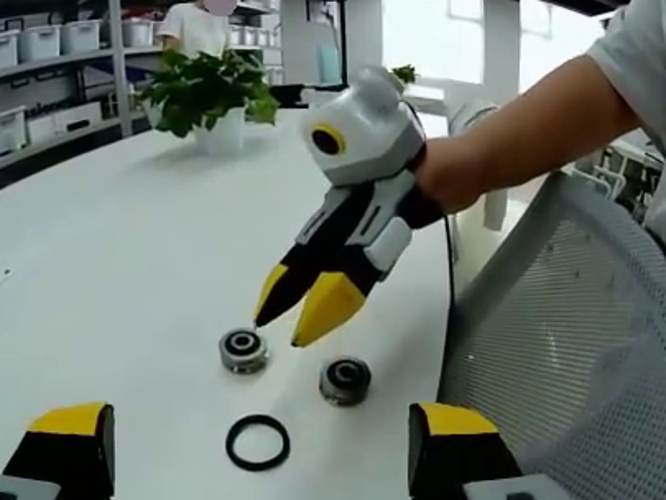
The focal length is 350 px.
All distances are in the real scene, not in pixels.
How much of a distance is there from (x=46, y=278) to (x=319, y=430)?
41.3 cm

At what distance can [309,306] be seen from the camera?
0.688 ft

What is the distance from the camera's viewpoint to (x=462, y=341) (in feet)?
1.160

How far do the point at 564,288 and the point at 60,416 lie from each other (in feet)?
1.055

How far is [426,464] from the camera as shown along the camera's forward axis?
7.8cm

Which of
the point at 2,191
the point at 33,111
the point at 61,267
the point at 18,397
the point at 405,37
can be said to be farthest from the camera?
the point at 405,37

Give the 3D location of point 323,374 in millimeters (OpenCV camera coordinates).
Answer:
(-6, 99, 268)

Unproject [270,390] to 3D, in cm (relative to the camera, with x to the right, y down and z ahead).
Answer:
(-4.9, 11.6, 26.8)

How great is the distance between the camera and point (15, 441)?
164 mm

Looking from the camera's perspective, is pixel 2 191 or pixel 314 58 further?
pixel 314 58

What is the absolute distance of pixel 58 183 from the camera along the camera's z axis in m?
0.708

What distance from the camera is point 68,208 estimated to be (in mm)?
569

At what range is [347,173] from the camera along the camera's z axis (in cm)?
25.8

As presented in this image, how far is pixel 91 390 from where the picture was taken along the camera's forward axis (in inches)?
9.23

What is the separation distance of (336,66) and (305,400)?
7.179 feet

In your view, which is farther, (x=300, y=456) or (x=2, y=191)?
(x=2, y=191)

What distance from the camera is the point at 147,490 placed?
0.566 feet

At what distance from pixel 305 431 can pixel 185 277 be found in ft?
0.818

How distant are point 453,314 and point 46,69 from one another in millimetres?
2756

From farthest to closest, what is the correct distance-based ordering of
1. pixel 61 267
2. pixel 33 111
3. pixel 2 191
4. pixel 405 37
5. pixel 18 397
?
pixel 405 37 > pixel 33 111 > pixel 2 191 > pixel 61 267 > pixel 18 397

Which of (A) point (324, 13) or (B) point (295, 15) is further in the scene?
(B) point (295, 15)

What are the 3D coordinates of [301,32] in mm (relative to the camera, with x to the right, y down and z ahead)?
(-371, -3493, 4809)

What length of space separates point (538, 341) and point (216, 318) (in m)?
0.305
